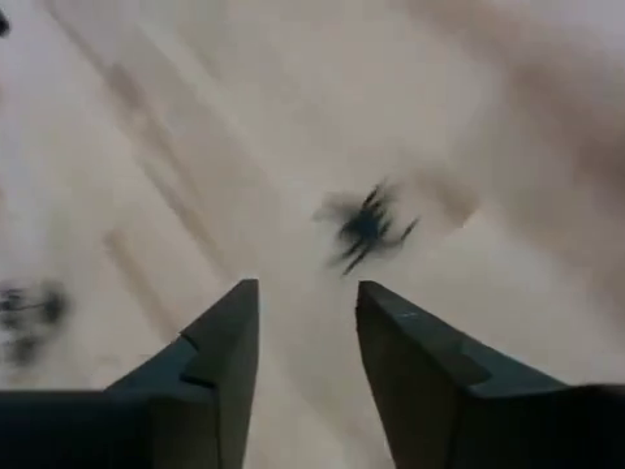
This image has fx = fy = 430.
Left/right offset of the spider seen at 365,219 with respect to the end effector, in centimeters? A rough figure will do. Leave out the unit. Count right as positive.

2

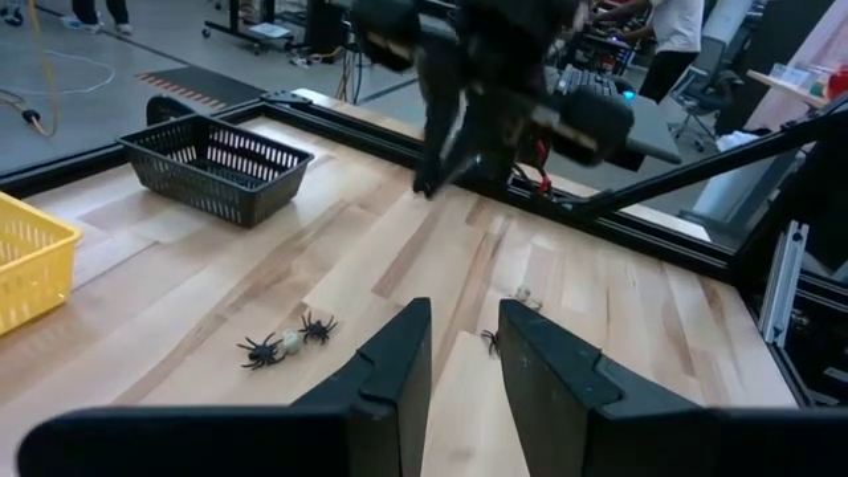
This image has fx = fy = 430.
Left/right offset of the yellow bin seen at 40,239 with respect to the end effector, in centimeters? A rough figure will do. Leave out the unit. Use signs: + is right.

-28

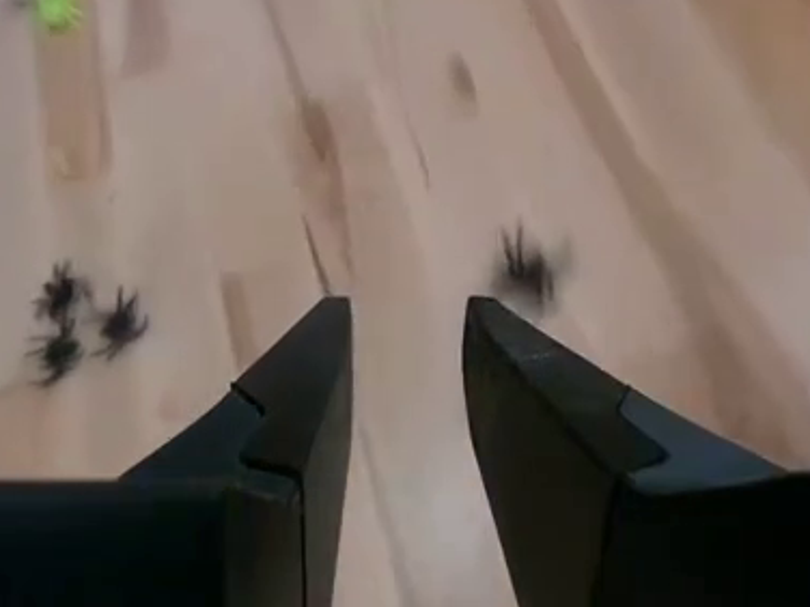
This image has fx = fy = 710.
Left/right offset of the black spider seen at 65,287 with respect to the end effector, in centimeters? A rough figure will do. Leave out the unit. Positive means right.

-15

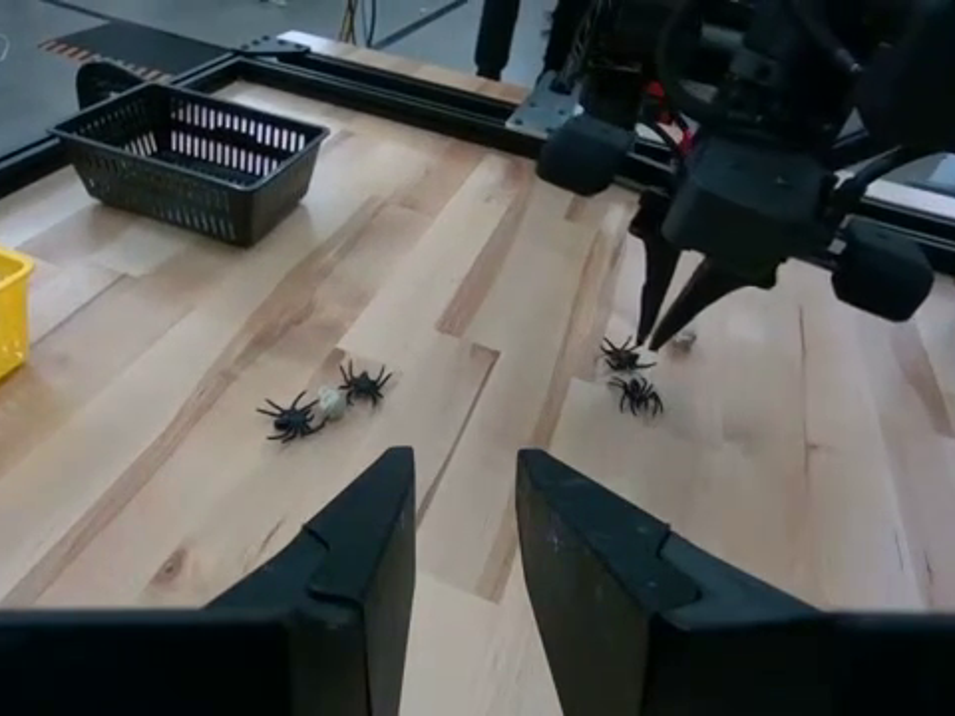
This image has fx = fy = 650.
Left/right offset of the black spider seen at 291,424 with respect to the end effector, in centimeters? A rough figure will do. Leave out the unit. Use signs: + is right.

-7

